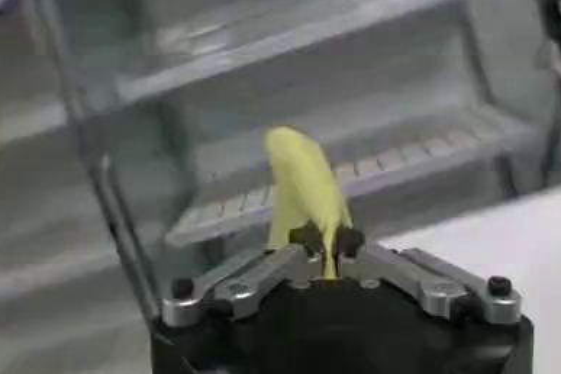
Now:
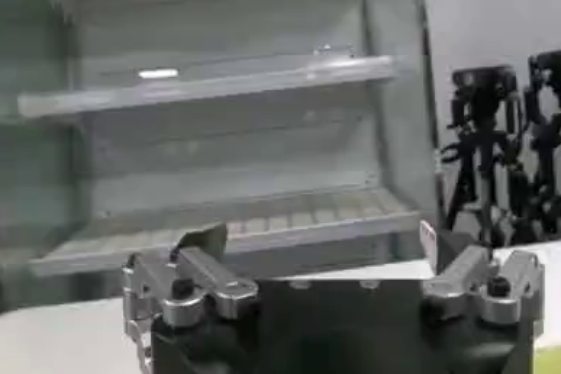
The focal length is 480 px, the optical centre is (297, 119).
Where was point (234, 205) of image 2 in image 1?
[335, 147]
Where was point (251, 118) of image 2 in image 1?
[335, 57]
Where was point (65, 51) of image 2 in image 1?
[140, 26]
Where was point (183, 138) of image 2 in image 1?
[271, 90]
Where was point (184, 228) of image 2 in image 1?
[296, 179]
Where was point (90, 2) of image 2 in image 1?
out of view
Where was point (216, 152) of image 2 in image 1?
[306, 99]
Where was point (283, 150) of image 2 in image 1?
[372, 84]
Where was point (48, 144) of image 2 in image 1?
[148, 120]
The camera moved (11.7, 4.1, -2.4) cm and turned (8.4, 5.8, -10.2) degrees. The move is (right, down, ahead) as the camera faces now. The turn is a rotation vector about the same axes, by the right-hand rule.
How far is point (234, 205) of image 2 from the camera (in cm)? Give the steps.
Same point in image 1: (335, 147)
Lens distortion: small
Without the rotation = (335, 147) rotated by (-8.4, -5.8, 10.2) degrees = (275, 220)
Disparity in x = 275 - 234 = 41 px
Pixels from centre = 275 - 297 = -22 px
Depth = (focal length * move right - pixels from centre * move ahead) / disparity = (480 * 11.7 - (-22) * (-2.4)) / 41 = (5616 - 52.8) / 41 = 5563.2 / 41 = 135.7 cm
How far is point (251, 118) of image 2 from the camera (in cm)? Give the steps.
Same point in image 1: (335, 57)
Lens distortion: small
Without the rotation = (335, 57) rotated by (-8.4, -5.8, 10.2) degrees = (290, 131)
Disparity in x = 290 - 251 = 39 px
Pixels from centre = 290 - 297 = -7 px
Depth = (focal length * move right - pixels from centre * move ahead) / disparity = (480 * 11.7 - (-7) * (-2.4)) / 39 = (5616 - 16.8) / 39 = 5599.2 / 39 = 143.6 cm
